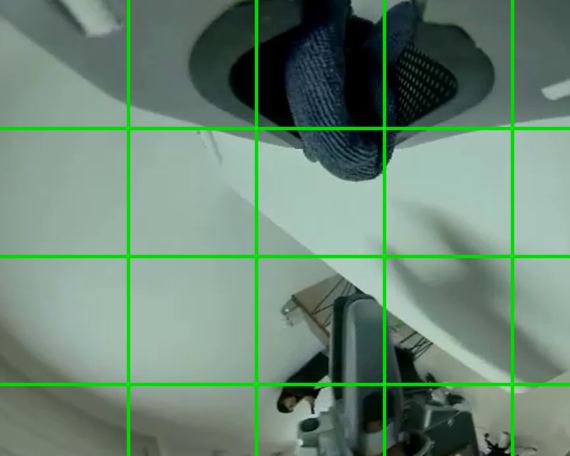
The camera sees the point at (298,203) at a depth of 14.5 inches.
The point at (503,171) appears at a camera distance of 2.8 inches.
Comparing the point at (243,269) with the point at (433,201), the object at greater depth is the point at (243,269).
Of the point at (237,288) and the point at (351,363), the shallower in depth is the point at (351,363).
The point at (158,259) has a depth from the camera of 39.3 inches.
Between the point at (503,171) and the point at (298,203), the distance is 12.4 inches.
